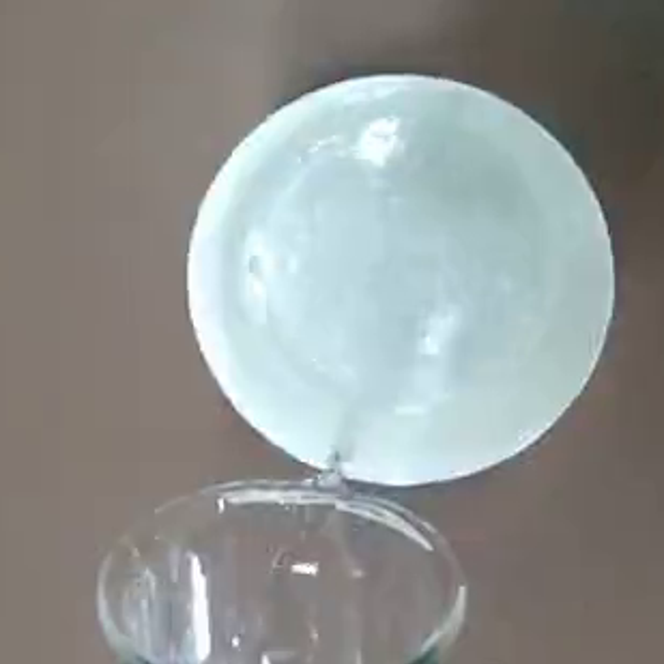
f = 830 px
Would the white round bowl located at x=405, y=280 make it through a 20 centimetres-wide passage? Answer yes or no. Yes.
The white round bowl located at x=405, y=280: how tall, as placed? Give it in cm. Around 4.5 centimetres.
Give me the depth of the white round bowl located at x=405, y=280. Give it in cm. Around 25.7 centimetres.
